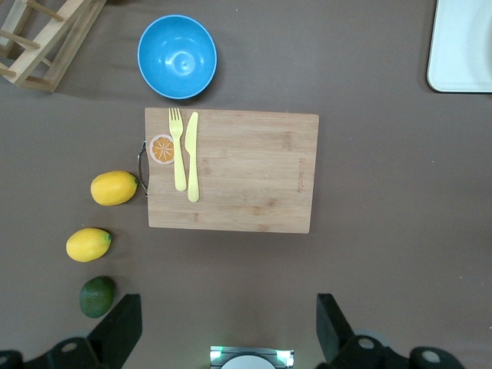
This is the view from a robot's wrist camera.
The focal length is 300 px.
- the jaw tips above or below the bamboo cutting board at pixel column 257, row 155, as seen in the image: below
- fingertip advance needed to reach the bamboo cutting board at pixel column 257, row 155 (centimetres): 42.4
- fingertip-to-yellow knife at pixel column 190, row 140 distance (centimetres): 44.5
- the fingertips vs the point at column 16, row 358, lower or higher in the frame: higher
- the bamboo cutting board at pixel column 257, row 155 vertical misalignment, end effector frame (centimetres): up: 8.7
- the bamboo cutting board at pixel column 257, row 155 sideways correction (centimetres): right: 2.6
